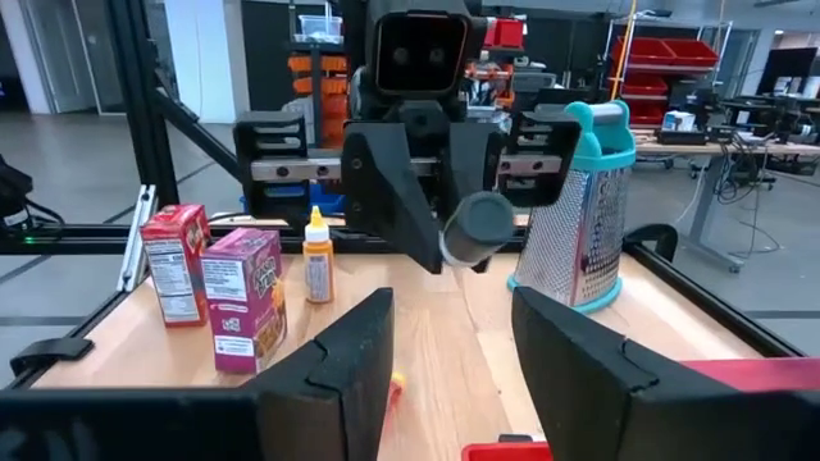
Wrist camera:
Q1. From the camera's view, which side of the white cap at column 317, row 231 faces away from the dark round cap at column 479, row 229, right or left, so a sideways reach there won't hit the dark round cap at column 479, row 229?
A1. left

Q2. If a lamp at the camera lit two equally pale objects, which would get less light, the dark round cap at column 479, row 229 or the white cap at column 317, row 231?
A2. the white cap

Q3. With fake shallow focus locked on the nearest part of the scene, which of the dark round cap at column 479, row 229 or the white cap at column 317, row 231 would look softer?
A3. the white cap

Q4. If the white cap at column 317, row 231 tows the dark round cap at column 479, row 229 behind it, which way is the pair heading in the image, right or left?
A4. left

